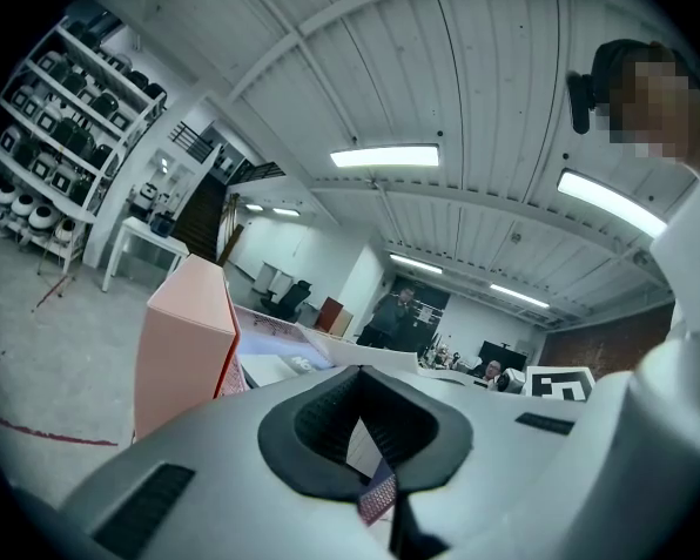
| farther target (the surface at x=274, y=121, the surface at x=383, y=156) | The surface at x=274, y=121. |
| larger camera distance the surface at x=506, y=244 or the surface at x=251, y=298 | The surface at x=251, y=298. |
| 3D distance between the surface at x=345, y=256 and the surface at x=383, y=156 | 2.48 meters. |
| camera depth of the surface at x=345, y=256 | 3.81 meters. |
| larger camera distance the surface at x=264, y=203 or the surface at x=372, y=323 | The surface at x=264, y=203. |
